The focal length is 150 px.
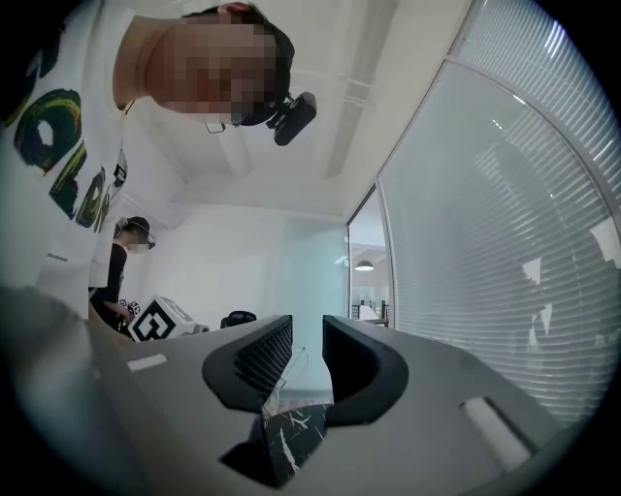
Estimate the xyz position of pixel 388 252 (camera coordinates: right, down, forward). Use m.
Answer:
(0.560, 0.047, 0.974)

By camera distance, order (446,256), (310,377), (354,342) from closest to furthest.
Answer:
(354,342), (446,256), (310,377)

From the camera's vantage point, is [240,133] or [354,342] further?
[240,133]

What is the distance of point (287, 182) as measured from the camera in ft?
6.728

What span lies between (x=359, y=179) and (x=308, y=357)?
2.104 metres

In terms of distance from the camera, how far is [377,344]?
6.1 centimetres

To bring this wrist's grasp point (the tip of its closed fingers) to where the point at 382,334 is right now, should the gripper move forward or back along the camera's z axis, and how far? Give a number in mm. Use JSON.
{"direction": "back", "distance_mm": 38}

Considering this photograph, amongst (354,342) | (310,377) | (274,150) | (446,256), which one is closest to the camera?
(354,342)

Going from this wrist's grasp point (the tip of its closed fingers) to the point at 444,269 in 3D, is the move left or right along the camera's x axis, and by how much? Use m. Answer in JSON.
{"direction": "right", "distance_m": 0.602}

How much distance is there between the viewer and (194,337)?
56 mm

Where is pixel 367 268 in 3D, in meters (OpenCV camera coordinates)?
(1.245, 0.504, 3.060)

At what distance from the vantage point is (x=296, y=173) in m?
2.099

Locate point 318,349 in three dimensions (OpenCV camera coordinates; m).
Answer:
(0.099, 1.232, 1.525)

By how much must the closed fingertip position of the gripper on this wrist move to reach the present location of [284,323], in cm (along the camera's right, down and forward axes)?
(-1.1, 0.2, -1.0)

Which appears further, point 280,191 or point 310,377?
point 280,191

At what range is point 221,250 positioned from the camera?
1.705 meters

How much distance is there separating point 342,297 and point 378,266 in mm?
1837

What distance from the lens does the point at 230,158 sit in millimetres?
1667

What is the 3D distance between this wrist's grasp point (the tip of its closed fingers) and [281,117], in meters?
0.281

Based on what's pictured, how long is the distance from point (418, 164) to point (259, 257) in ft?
5.748

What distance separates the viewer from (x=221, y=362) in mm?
45

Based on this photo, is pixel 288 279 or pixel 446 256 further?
pixel 288 279

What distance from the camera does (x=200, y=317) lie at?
4.774 ft

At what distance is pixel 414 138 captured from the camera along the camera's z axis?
66.0cm

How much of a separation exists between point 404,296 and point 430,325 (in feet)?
0.837

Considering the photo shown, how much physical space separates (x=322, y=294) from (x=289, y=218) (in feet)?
3.447

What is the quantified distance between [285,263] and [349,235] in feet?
2.943
